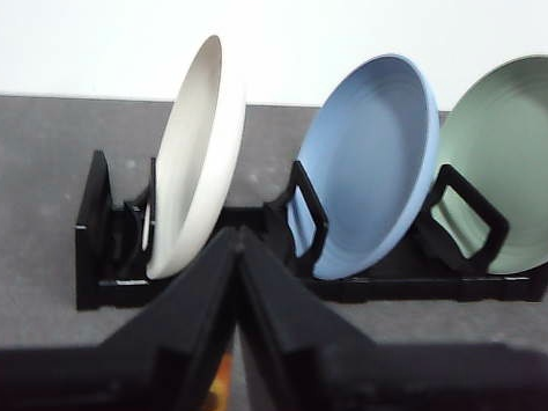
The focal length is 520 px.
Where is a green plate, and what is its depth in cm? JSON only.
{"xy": [518, 134], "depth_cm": 49.5}
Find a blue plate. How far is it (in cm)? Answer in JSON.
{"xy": [369, 149], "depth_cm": 47.2}
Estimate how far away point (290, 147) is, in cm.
69.4
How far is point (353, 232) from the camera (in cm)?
45.3
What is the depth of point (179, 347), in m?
0.08
